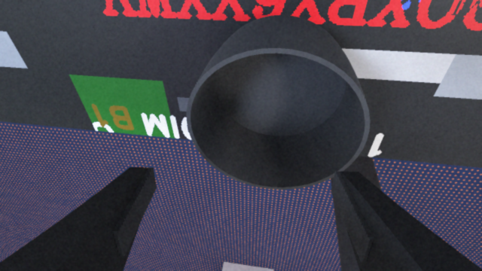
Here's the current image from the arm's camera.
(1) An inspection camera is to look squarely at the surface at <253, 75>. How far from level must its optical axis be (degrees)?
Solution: 90
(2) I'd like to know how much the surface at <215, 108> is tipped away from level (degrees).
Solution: 84
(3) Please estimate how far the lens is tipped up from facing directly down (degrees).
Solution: 42
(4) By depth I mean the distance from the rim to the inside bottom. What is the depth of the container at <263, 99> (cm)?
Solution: 4
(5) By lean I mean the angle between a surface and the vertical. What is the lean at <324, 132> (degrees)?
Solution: 6
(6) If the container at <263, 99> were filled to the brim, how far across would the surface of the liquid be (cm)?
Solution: 7
